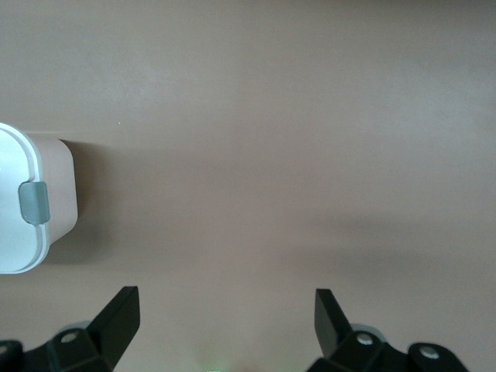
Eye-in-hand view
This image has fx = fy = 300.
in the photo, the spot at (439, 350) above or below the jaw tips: Below
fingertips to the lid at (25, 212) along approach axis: 27.9 cm
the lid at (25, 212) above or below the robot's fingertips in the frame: Above
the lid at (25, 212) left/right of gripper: Left
